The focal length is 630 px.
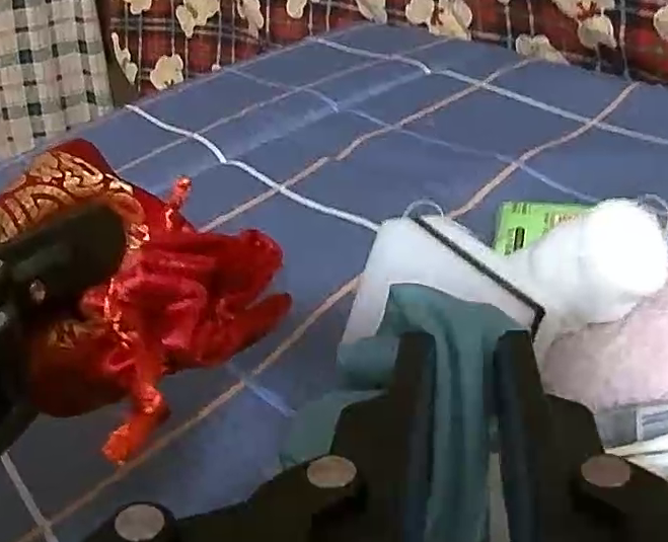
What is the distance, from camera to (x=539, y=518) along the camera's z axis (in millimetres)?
73

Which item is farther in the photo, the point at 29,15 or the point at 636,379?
the point at 29,15

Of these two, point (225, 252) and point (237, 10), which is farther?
point (237, 10)

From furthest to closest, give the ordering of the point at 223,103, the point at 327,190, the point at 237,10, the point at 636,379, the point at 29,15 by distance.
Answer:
the point at 29,15 > the point at 237,10 > the point at 223,103 > the point at 327,190 > the point at 636,379

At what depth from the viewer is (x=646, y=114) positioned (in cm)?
36.5

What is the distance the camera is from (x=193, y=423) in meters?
0.21

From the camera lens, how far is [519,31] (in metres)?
0.47

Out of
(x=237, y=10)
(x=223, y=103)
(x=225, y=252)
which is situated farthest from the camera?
(x=237, y=10)

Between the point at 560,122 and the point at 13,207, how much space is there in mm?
327

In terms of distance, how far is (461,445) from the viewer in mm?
112

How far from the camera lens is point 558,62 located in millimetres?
465

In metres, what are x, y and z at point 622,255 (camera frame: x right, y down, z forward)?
(0.073, -0.003, 0.147)

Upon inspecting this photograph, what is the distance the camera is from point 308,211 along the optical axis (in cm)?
30.5

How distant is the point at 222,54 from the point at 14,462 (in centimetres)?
65.9

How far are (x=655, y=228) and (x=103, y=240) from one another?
14.3 centimetres

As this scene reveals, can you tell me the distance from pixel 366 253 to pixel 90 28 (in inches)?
29.10

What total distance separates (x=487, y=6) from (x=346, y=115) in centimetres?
19.3

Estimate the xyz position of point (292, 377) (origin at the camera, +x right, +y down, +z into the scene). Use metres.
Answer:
(-0.015, 0.038, 0.221)

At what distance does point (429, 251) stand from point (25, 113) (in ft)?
2.93

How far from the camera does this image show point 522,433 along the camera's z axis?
0.09 meters

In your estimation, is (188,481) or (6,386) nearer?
(6,386)

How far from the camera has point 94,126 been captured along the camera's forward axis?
1.355 feet

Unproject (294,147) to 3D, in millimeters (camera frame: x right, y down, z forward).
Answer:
(-24, -72, 361)
